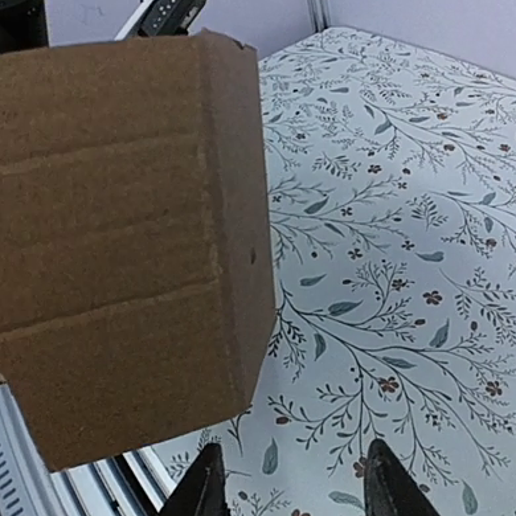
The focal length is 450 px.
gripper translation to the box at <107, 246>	Left by 3.4 cm, then up by 5.1 cm, then forward by 0.7 cm
